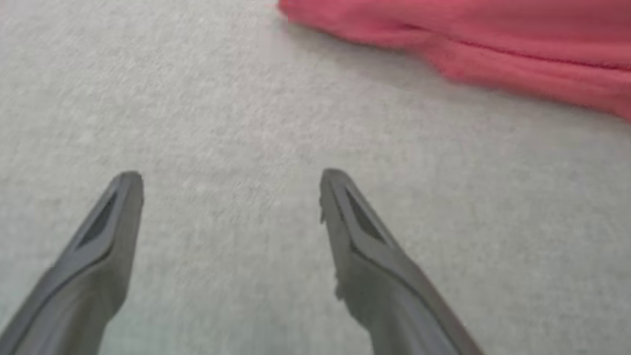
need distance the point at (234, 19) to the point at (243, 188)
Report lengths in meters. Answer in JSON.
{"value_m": 0.117}
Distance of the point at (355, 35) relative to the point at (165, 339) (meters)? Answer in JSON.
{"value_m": 0.166}
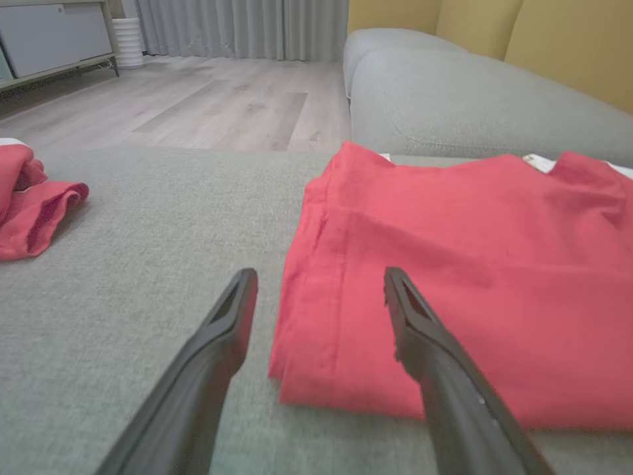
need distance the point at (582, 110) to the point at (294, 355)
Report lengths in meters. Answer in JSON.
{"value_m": 0.753}
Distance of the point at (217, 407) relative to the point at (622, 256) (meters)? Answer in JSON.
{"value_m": 0.221}
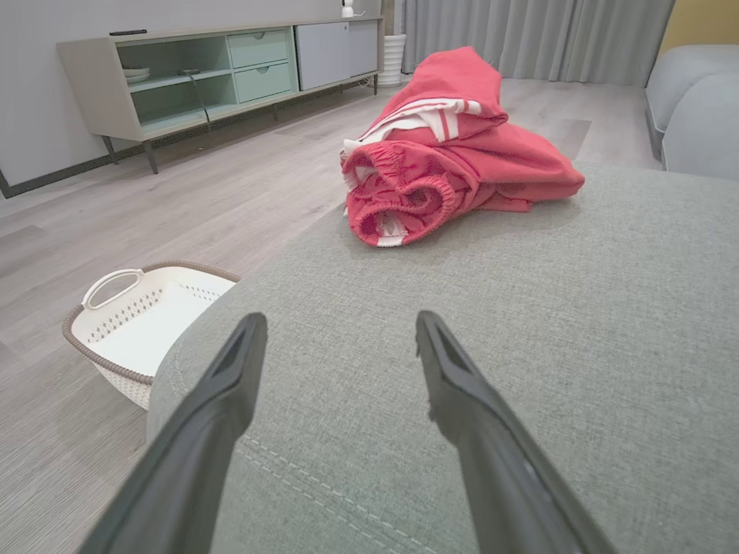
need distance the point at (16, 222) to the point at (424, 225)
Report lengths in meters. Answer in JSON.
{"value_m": 1.569}
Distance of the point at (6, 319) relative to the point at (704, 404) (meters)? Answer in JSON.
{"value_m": 1.154}
